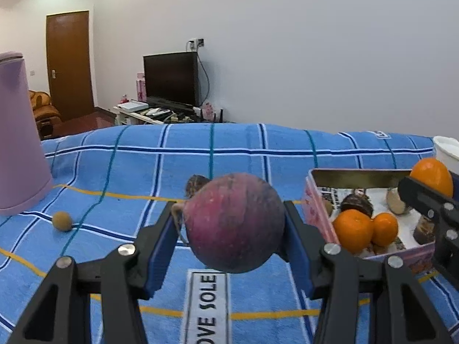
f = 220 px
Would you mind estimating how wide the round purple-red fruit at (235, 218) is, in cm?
about 4.7 centimeters
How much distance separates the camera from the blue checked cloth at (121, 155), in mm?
about 322 millimeters
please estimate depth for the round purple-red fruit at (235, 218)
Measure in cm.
about 9.1 centimeters
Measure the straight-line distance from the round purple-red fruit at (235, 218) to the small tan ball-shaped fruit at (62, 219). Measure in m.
about 0.232 meters
